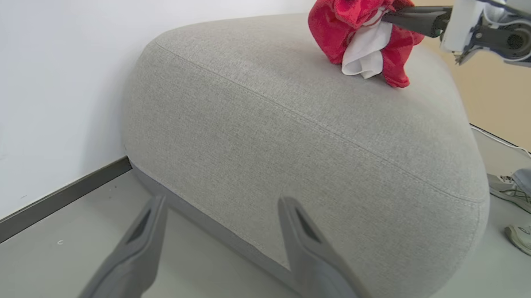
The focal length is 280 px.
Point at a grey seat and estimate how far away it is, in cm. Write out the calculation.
Location: (253, 128)
Opposite edges: (125, 97), (488, 204)
Size in the image = √((488 - 125)² + (204 - 97)²) = 378 px
Real size ≈ 51.0 cm
Distance from the camera = focal length · real size / size in the image = 280 · 51.0 / 378 = 37.8 cm
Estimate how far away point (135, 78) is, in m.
0.440
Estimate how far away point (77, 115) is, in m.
0.463
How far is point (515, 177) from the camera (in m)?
1.017
